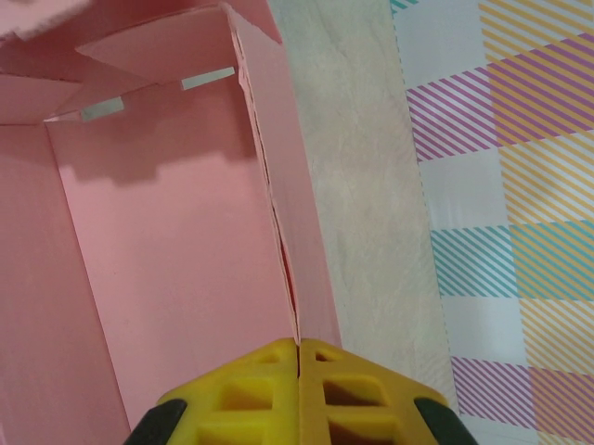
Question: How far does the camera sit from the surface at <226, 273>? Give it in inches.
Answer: 6.2 in.

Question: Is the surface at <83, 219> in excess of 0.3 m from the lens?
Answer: No.

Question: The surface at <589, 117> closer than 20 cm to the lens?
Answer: No.

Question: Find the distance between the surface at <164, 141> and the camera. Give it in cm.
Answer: 15.5 cm.

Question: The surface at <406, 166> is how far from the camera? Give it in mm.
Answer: 394 mm.

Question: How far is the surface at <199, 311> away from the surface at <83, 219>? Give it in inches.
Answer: 2.5 in.

